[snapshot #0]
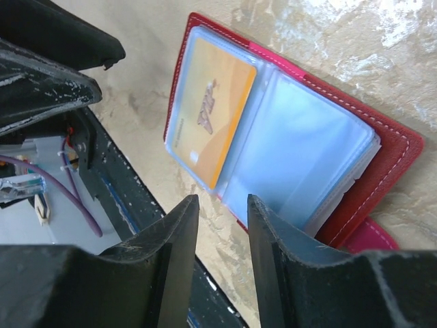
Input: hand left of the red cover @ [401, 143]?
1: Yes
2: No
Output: 1
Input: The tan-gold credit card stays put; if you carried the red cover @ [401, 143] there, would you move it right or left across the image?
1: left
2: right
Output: 1
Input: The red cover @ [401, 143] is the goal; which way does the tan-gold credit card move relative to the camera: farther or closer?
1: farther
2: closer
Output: 2
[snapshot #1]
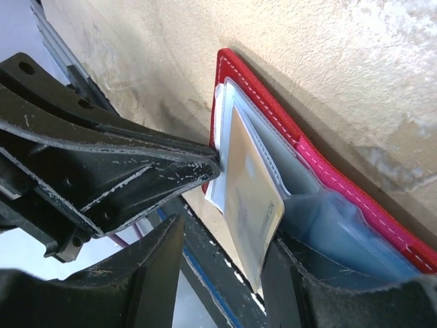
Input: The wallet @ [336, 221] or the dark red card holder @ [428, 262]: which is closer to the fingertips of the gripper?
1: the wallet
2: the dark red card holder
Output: 1
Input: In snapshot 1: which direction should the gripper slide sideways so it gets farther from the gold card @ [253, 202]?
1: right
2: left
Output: 2
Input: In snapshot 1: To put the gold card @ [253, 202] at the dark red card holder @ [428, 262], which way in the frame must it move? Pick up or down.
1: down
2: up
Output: 1
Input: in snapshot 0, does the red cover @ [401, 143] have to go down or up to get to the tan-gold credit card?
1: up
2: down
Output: 1
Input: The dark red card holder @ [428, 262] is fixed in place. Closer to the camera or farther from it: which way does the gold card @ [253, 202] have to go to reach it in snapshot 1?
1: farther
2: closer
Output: 2
